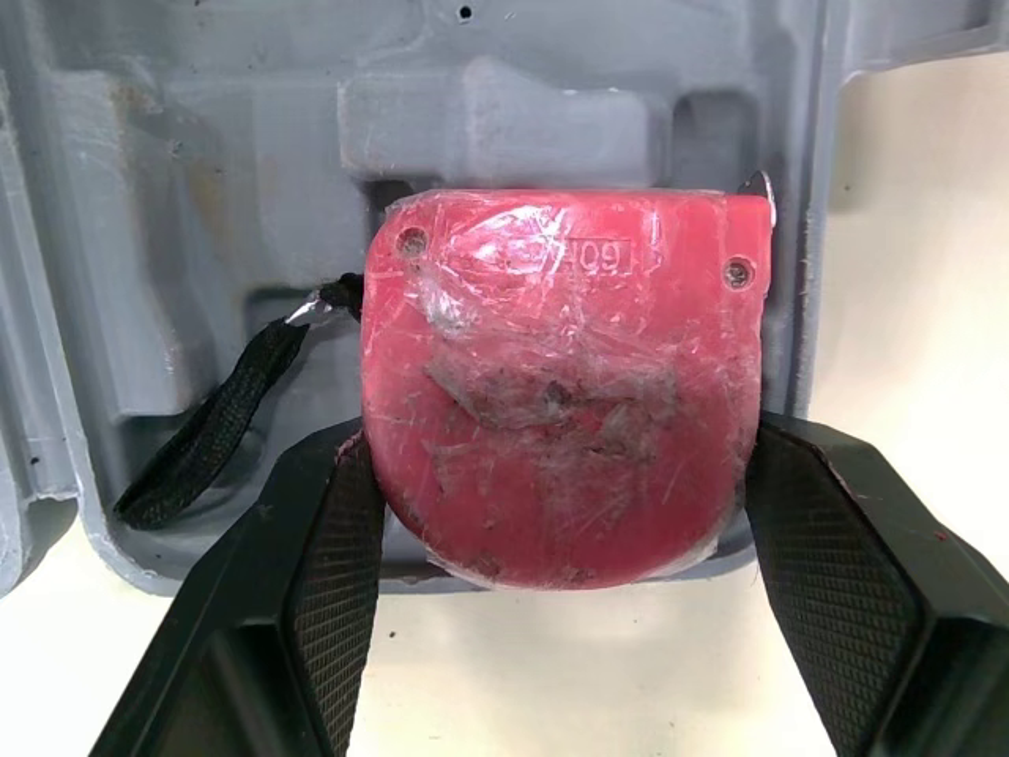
Could a parallel gripper set to 10 centimeters close around the red tape measure located at x=560, y=380?
(a) No
(b) Yes
Answer: b
